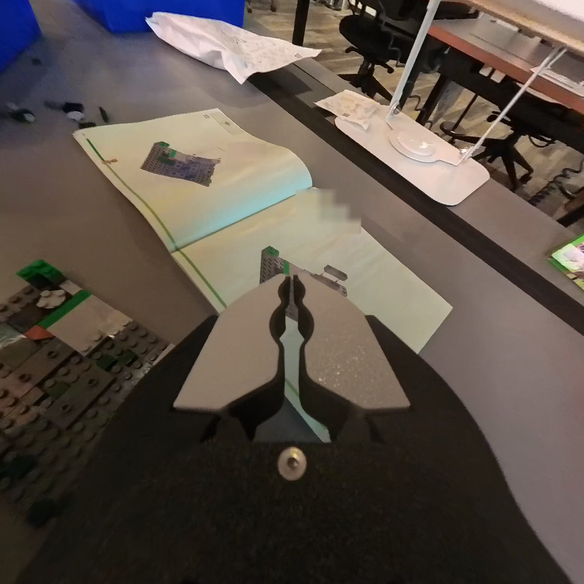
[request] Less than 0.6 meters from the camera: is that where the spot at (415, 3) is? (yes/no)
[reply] no
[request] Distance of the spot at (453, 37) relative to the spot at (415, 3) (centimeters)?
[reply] 34.1 centimeters
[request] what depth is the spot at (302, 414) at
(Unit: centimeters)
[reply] 16.3 centimeters
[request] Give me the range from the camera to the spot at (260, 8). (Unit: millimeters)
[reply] 3019 millimeters
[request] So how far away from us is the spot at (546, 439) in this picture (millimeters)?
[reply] 189 millimeters
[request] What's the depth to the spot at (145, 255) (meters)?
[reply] 0.204 meters
